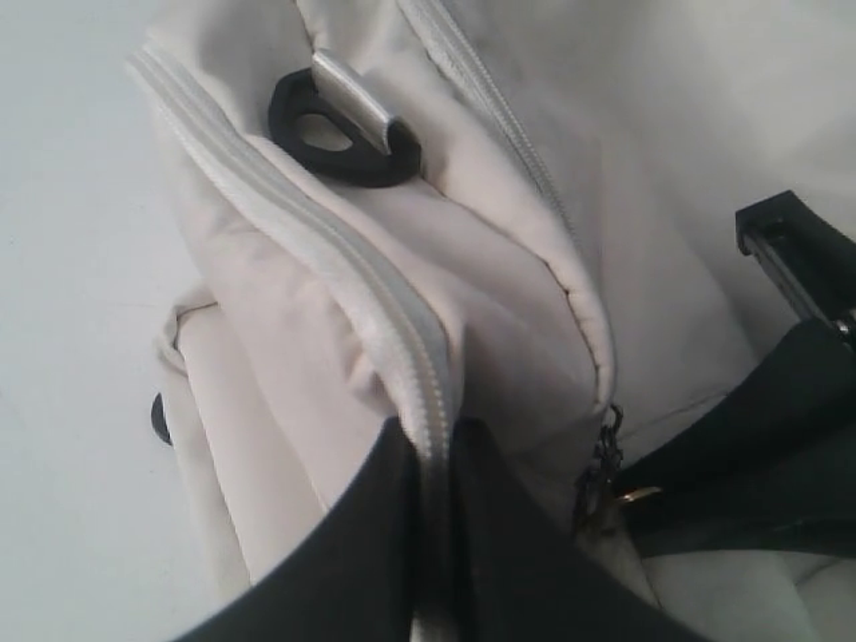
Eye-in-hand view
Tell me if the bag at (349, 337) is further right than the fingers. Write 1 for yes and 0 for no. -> 0
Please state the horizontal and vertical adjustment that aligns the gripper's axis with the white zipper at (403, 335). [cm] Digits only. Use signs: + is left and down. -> 0.5, -2.7
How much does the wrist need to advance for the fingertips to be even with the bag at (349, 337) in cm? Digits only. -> 0.9
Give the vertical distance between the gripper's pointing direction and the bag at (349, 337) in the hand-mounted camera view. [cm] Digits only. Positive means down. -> -2.1
